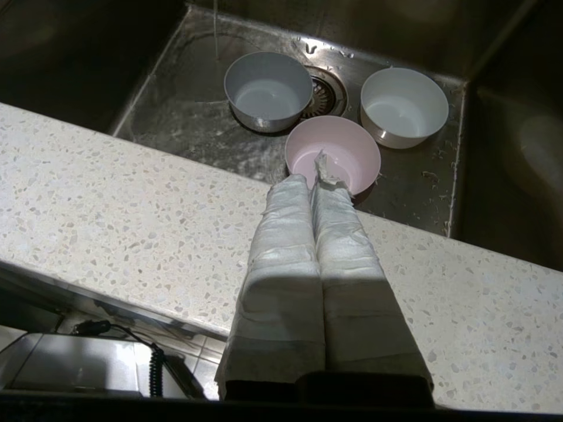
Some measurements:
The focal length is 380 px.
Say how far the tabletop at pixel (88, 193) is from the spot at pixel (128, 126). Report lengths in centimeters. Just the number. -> 34.6
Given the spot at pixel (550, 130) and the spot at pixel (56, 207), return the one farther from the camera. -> spot at pixel (550, 130)
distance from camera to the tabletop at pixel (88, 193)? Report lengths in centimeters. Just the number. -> 22.3
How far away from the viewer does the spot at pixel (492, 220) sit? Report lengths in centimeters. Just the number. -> 41.7
